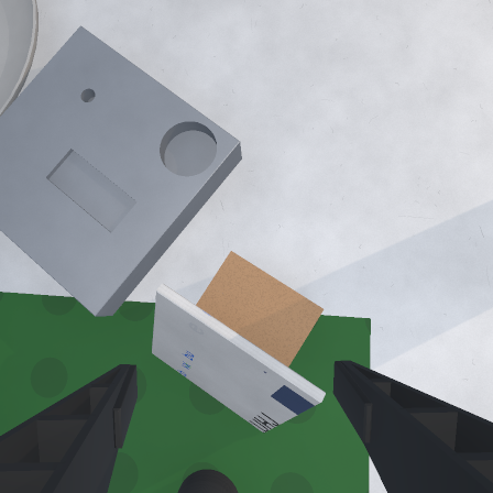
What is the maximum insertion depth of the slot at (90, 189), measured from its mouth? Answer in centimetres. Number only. 0.4
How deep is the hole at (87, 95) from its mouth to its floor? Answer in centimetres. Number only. 1.1
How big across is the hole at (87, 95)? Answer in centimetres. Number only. 1.1
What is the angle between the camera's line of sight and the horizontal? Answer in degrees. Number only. 81
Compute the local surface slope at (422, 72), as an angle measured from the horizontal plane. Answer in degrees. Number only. 0
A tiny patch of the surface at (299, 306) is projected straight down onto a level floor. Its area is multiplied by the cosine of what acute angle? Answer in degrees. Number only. 0
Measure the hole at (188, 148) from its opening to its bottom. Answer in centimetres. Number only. 1.4
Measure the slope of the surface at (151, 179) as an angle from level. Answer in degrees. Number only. 0
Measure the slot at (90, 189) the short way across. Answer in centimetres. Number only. 2.7
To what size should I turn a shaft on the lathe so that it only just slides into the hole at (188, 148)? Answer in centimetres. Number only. 4.0
